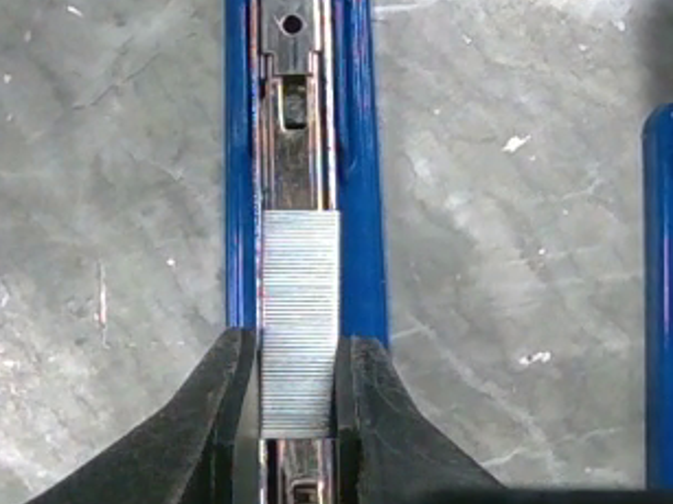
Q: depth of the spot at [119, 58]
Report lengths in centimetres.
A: Roughly 21.5 cm.
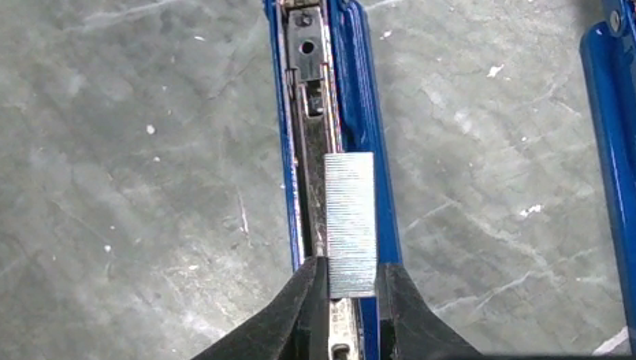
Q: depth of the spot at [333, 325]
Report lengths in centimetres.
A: Roughly 16.5 cm.
